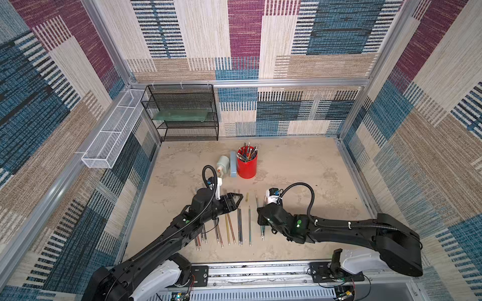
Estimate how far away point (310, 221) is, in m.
0.592
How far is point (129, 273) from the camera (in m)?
0.435
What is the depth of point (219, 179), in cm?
75.8
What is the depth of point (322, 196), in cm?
97.4
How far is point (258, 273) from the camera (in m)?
0.769
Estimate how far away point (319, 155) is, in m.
1.143
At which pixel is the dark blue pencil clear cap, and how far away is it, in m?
(239, 215), 0.906 m
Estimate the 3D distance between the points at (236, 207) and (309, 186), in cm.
27.8
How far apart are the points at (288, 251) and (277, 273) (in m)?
0.100
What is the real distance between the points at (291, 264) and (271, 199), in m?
0.294
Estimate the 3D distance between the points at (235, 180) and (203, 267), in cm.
41.8
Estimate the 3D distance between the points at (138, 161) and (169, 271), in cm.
64.4
